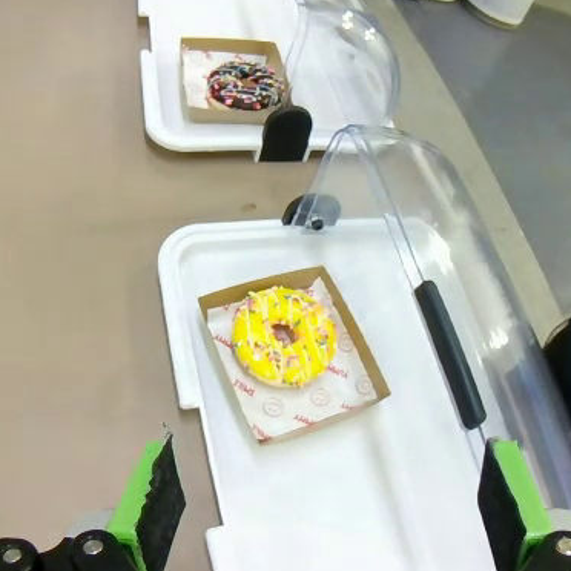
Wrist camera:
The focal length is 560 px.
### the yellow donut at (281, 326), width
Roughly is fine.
Roughly 9 cm.

